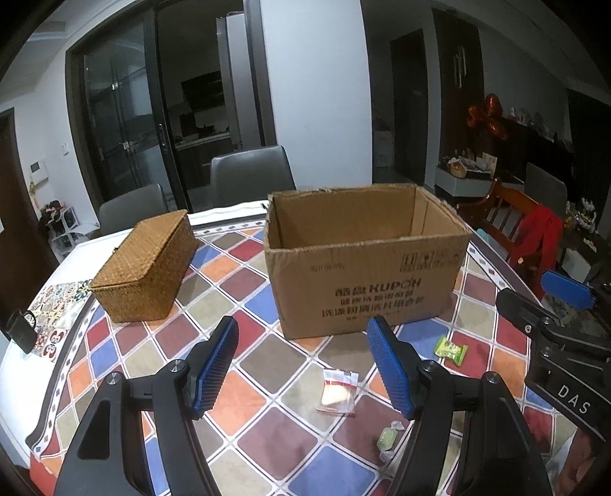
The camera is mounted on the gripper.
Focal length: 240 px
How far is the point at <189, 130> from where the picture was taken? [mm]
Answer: 3035 mm.
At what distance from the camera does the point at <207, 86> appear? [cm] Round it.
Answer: 252 cm.
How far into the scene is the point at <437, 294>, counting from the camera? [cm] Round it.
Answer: 27 cm.
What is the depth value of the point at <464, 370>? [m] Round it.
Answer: 0.23 m.
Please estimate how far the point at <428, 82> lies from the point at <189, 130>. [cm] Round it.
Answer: 346 cm.
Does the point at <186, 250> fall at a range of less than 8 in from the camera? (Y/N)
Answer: N.
